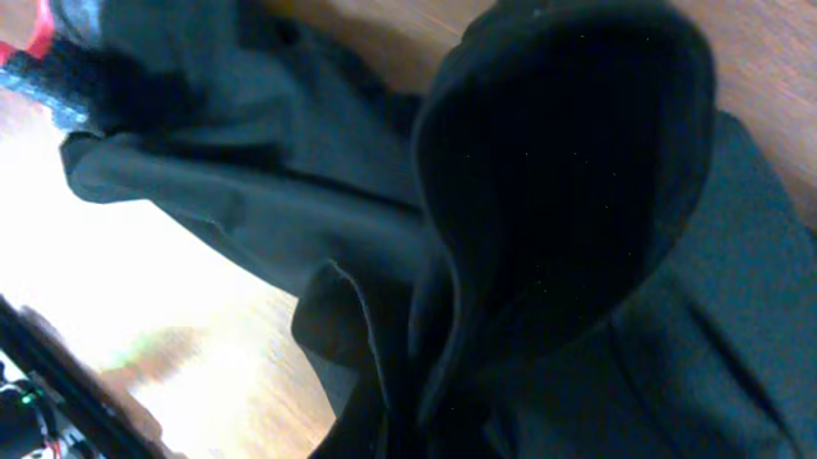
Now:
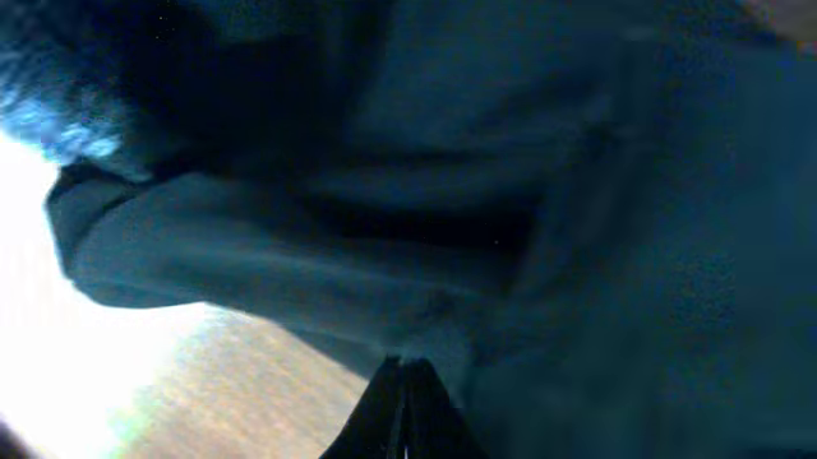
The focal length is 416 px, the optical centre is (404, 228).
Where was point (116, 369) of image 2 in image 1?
[114, 278]
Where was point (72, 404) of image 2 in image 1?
[90, 306]
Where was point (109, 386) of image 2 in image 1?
[110, 291]
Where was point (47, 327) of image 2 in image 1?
[78, 252]
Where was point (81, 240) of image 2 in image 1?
[76, 167]
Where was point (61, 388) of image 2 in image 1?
[85, 295]
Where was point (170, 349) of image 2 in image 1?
[142, 261]
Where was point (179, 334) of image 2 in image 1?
[147, 250]
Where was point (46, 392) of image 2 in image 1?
[76, 299]
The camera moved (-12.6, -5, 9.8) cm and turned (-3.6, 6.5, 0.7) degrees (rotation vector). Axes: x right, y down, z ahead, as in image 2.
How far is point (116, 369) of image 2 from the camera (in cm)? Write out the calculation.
Same point in image 1: (114, 278)
Lens distortion: small
Without the rotation = (114, 278) rotated by (3.6, -6.5, -0.7) degrees = (40, 259)
Parallax in y = 259 - 369 = -110 px
Pixels from centre = 259 - 228 = 31 px
Depth = (focal length * move down - pixels from centre * move ahead) / parallax = (416 * (-5) - 31 * 9.8) / (-110) = (-2080 - 303.8) / (-110) = -2383.8 / (-110) = 21.7 cm
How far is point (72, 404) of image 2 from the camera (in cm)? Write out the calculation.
Same point in image 1: (90, 306)
Lens distortion: small
Without the rotation = (90, 306) rotated by (3.6, -6.5, -0.7) degrees = (14, 290)
Parallax in y = 290 - 404 = -114 px
Pixels from centre = 290 - 228 = 62 px
Depth = (focal length * move down - pixels from centre * move ahead) / parallax = (416 * (-5) - 62 * 9.8) / (-114) = (-2080 - 607.6) / (-114) = -2687.6 / (-114) = 23.6 cm
